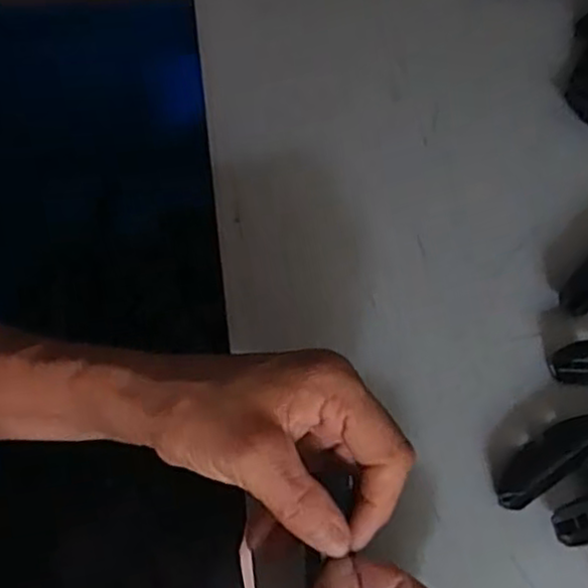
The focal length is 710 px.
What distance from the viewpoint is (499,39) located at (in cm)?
50.8

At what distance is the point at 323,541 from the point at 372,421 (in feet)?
0.17

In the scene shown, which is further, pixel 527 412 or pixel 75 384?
pixel 527 412

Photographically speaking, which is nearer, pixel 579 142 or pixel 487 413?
pixel 487 413

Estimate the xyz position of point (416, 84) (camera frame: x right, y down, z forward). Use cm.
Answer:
(8.4, -14.1, 49.6)

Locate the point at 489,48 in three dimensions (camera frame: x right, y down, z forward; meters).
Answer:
(0.136, -0.168, 0.505)

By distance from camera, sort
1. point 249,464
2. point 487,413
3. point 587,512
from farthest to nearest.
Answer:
point 487,413 > point 587,512 > point 249,464

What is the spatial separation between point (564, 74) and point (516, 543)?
31.8cm

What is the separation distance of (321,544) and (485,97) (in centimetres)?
33.6

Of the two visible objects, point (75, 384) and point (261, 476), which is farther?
point (75, 384)

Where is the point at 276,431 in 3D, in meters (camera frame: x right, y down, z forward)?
(-0.006, 0.053, 0.271)

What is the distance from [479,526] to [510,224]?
187mm

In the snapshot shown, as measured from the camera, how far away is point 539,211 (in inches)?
17.33

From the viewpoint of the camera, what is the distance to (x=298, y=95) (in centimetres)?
49.8

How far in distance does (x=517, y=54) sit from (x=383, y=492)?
0.35 m

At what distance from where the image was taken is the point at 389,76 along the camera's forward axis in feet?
1.65

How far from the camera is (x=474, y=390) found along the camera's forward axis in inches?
15.12

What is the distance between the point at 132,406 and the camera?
285 millimetres

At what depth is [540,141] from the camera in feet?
1.53

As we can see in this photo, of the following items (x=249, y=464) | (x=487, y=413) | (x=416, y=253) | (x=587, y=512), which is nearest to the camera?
(x=249, y=464)

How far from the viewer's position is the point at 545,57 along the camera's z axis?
1.636ft

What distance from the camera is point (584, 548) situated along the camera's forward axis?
1.115 ft

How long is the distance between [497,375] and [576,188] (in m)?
0.14
